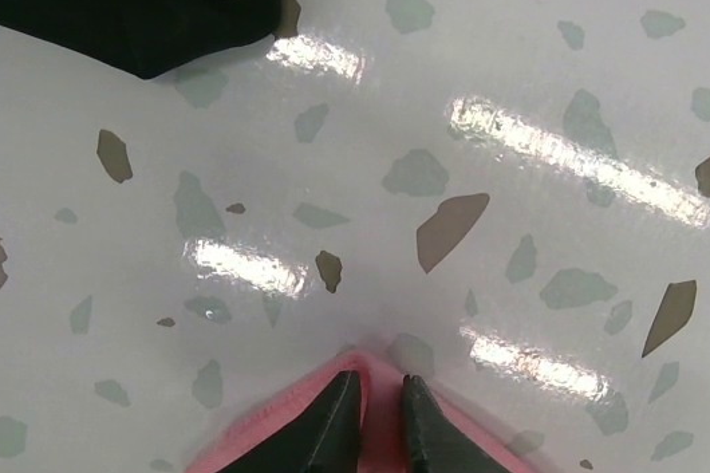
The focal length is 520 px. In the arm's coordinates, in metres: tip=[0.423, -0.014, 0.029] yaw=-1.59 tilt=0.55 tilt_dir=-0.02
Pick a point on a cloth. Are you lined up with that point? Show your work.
Cloth: pixel (146, 32)
Spot straight below the gripper: (382, 364)
Gap right in the image ~ -0.053 m
Gap up in the image ~ 0.089 m
Image right, in the arm's axes = (cos(yaw), sin(yaw)) = (cos(-1.59), sin(-1.59)) = (-0.019, -1.000)
Image up, in the arm's axes = (-sin(yaw), cos(yaw)) = (1.000, -0.019)
Move = gap right * image right + gap up * image up = -0.053 * (-0.019, -1.000) + 0.089 * (1.000, -0.019) = (0.090, 0.051) m
New position = tip + move = (0.423, -0.014) + (0.090, 0.051) = (0.513, 0.037) m
Length of the move = sqrt(0.090**2 + 0.051**2) = 0.103 m
Lined up (within 0.02 m)? 0.103 >= 0.02, so no
